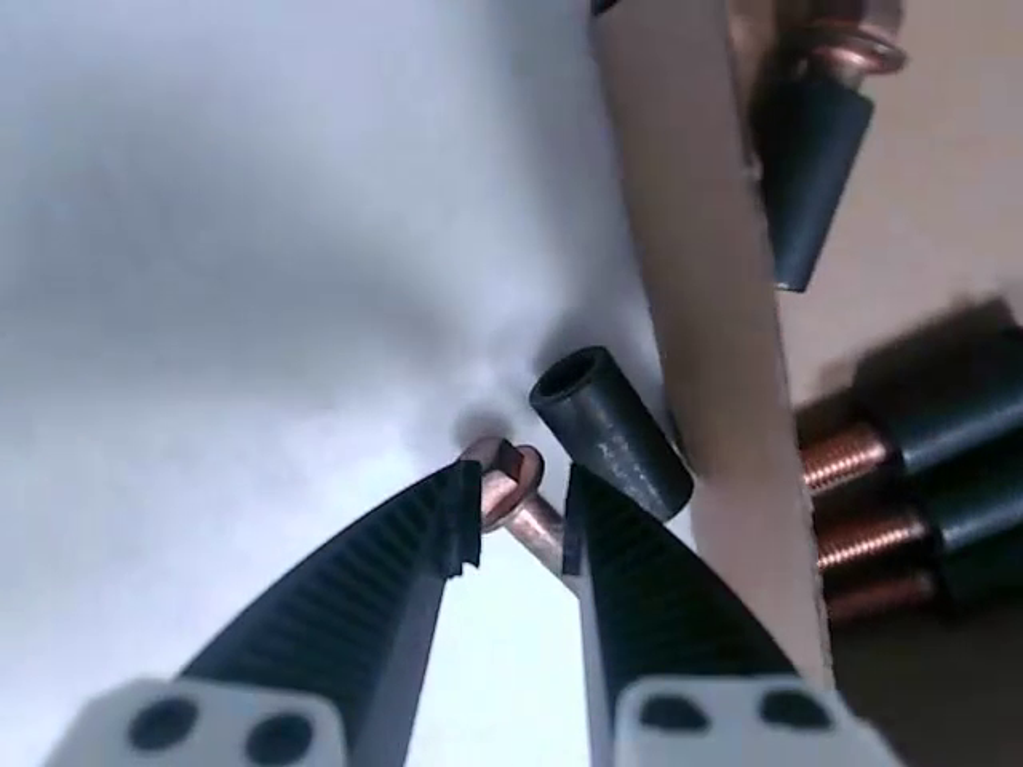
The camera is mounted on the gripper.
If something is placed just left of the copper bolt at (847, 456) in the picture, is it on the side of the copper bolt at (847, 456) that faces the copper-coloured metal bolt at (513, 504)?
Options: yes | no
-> yes
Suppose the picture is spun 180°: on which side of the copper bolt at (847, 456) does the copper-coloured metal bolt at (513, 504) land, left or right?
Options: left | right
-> right
